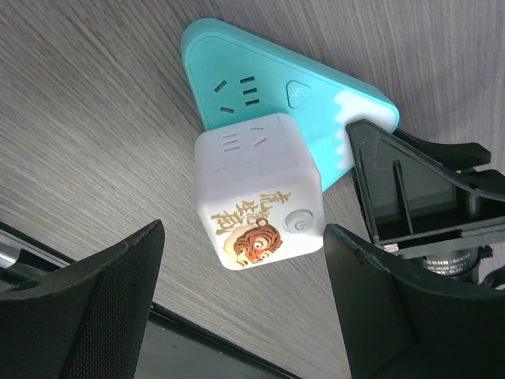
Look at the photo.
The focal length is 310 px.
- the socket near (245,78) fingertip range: 0.076 m
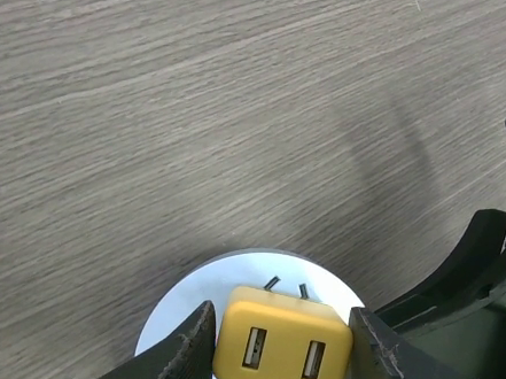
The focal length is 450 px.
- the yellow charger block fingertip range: 0.019 m
